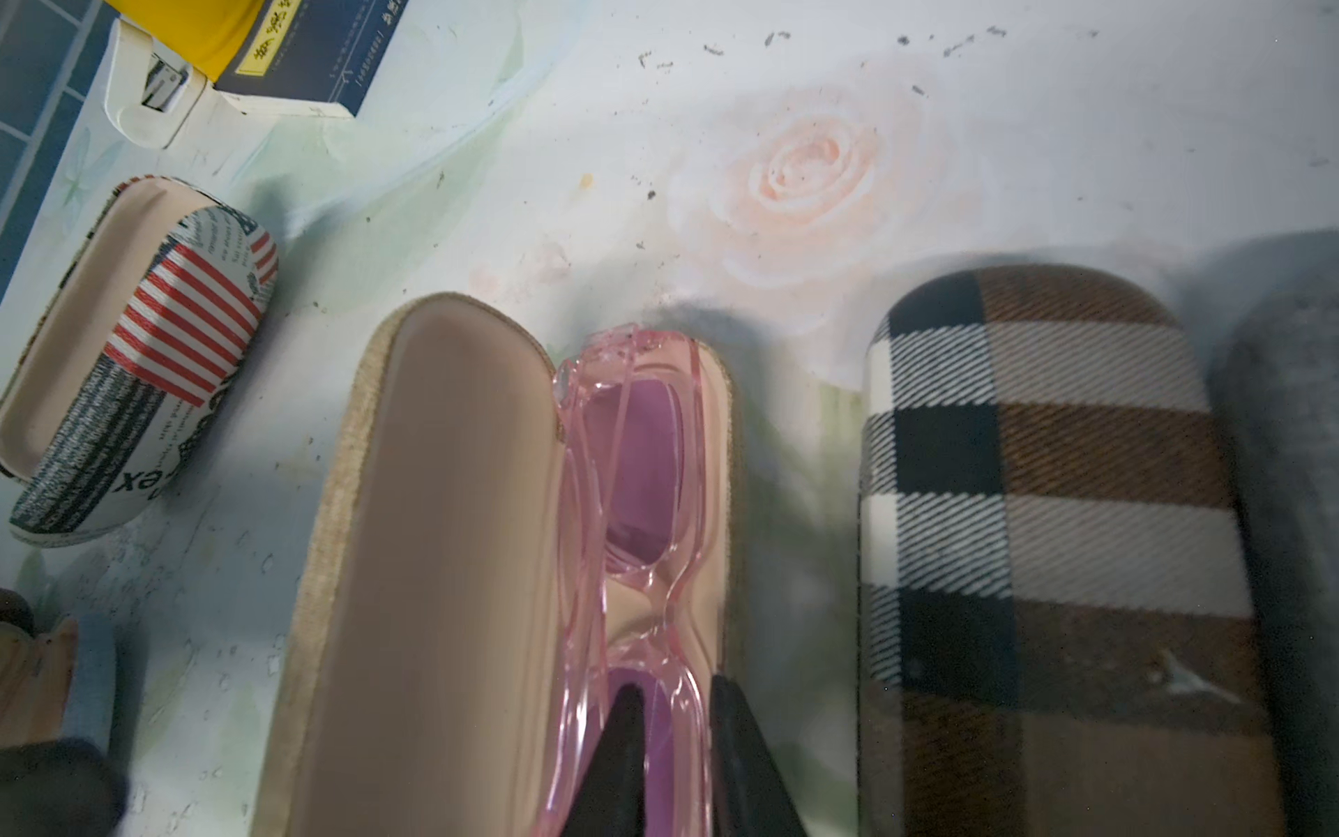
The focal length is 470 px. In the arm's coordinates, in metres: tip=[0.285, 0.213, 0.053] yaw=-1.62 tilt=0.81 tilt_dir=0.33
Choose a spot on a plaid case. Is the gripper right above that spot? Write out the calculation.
Plaid case: pixel (1042, 507)
Where the gripper would land: (689, 687)
Error right in the image ≈ 0.069 m
Error up in the image ≈ 0.034 m
Image right, in the arm's axes = (cos(yaw), sin(yaw)) = (cos(-1.62), sin(-1.62)) = (-0.049, -0.999)
Image up, in the arm's axes = (-sin(yaw), cos(yaw)) = (0.999, -0.049)
Move = error right · image right + error up · image up = 0.069 · (-0.049, -0.999) + 0.034 · (0.999, -0.049) = (0.031, -0.071) m
Goal = tip + move = (0.285, 0.213) + (0.031, -0.071) = (0.316, 0.142) m
Length of the move = √(0.031² + (-0.071)²) = 0.077 m
Lined up (within 0.02 m)? 0.077 ≥ 0.02, so no
